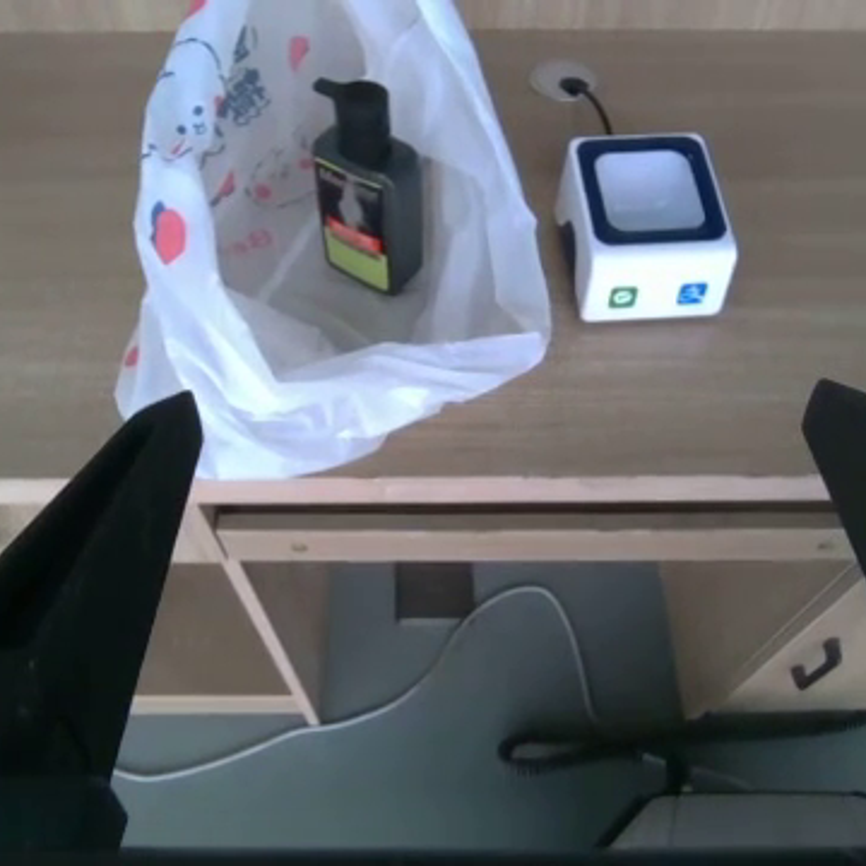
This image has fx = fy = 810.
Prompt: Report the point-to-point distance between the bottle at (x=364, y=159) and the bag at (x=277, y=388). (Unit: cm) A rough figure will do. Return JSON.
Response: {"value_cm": 17}

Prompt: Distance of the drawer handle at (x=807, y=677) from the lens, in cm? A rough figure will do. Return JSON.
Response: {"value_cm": 81}

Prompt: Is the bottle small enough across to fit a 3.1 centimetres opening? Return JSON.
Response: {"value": false}

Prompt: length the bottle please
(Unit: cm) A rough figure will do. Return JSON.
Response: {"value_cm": 13}

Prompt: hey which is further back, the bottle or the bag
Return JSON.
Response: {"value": "bottle"}

